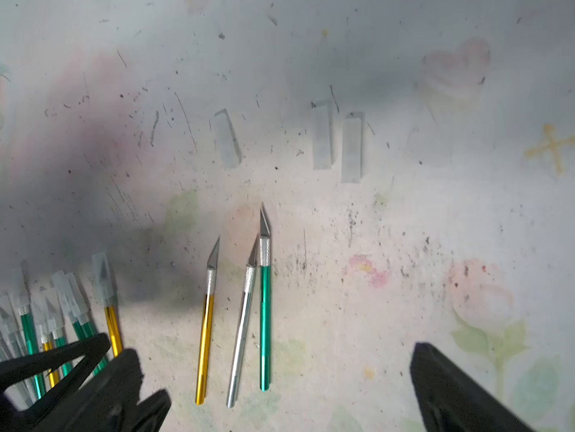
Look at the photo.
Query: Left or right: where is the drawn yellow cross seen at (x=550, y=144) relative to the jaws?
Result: Right
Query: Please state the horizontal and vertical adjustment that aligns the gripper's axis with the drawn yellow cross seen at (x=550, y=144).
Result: Right 163 millimeters / up 40 millimeters
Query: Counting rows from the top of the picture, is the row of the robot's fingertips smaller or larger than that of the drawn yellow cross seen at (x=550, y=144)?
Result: Larger
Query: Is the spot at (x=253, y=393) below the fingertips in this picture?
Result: Yes
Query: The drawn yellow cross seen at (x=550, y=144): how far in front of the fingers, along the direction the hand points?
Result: 98 millimeters
